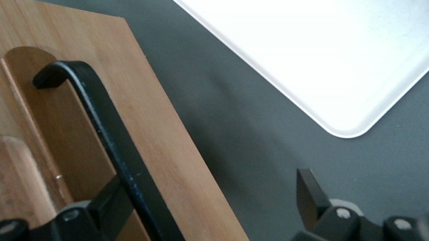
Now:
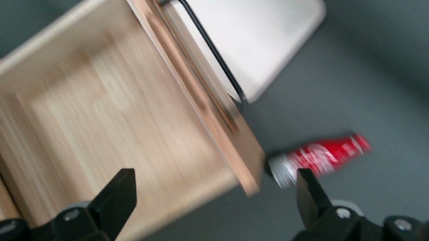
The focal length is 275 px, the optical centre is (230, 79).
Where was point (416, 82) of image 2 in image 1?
out of view
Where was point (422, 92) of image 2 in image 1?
out of view
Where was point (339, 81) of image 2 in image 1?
out of view
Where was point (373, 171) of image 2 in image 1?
out of view
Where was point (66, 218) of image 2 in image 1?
on the gripper
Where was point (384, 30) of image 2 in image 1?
out of view
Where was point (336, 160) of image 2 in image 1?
out of view
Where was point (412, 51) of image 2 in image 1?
out of view
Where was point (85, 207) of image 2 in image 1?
on the gripper
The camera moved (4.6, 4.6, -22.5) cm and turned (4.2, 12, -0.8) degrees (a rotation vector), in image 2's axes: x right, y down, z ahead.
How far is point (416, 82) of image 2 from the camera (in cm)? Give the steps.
In image 1: out of view, so can't triangulate
Depth ≈ 53.3 cm
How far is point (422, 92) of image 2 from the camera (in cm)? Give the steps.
In image 1: out of view, so can't triangulate
Depth ≈ 53.2 cm
